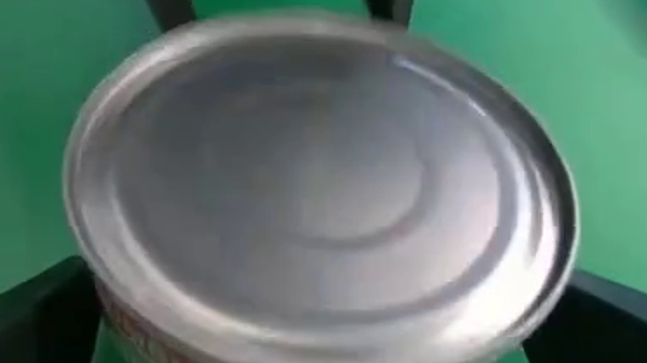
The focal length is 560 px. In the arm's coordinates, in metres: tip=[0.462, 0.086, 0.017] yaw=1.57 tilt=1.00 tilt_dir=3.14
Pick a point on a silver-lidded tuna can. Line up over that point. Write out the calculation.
Silver-lidded tuna can: pixel (320, 220)
Going straight down, the gripper lands at: (306, 275)
Error right in the picture ~ 0.000 m
Error up in the picture ~ -0.004 m
Picture right, in the arm's axes = (cos(yaw), sin(yaw)) = (cos(1.57), sin(1.57)) = (0.001, 1.000)
Picture up, in the arm's axes = (-sin(yaw), cos(yaw)) = (-1.000, 0.001)
Move = error right * picture right + error up * picture up = 0.000 * (0.001, 1.000) + (-0.004) * (-1.000, 0.001) = (0.004, 0.000) m
Goal = tip + move = (0.462, 0.086) + (0.004, 0.000) = (0.466, 0.086) m
Distance to move = sqrt(0.004**2 + 0.000**2) = 0.004 m
Lined up already (within 0.02 m)? 0.004 < 0.02, so yes
